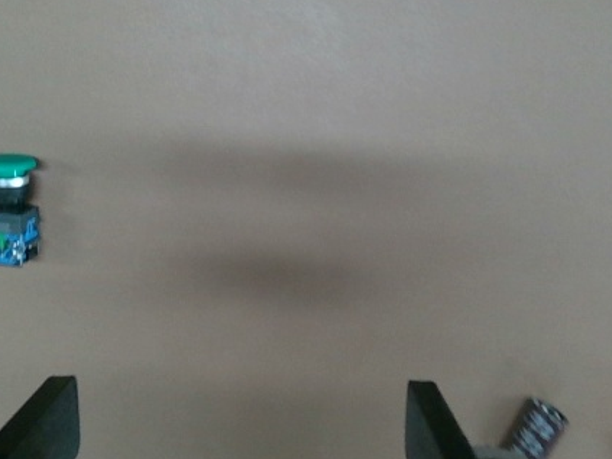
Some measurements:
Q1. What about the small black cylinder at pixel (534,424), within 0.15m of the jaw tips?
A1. Nope

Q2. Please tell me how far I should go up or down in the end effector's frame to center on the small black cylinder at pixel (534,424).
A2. Down: 0.154m

